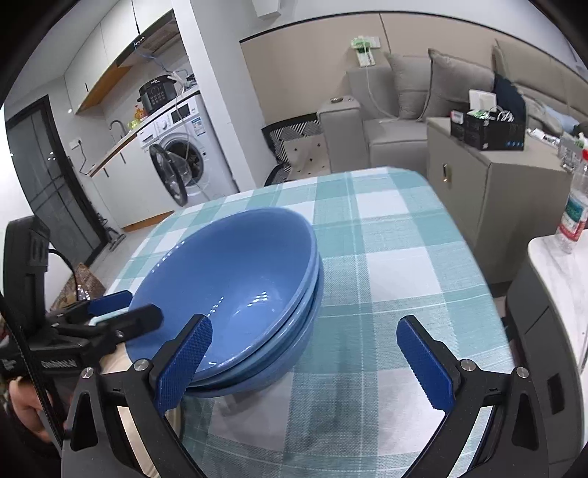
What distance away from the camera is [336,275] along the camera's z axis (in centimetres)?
25.7

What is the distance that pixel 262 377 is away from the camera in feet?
0.356

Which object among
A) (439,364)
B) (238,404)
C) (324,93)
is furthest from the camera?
(324,93)

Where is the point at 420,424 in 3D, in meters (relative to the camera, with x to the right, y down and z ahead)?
(0.089, 0.130, 0.118)

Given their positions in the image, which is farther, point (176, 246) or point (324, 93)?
point (324, 93)

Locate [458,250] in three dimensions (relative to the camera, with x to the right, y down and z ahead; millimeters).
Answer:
(188, -5, 229)

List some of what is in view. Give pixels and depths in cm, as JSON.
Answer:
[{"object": "blue bowls", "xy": [235, 305], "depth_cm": 21.7}, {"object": "low cabinet", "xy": [492, 191], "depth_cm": 32.1}]

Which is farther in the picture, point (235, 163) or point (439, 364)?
point (235, 163)

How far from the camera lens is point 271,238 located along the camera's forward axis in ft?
0.667

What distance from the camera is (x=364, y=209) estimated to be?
338mm

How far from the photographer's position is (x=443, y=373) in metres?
0.061

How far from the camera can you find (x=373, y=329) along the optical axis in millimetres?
195

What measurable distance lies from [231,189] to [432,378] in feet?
4.897

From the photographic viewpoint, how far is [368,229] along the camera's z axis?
301 mm

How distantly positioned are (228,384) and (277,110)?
1.815m

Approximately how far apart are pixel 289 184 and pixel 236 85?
120.4 cm

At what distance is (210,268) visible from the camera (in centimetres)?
22.0

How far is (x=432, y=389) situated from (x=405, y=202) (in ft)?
1.035
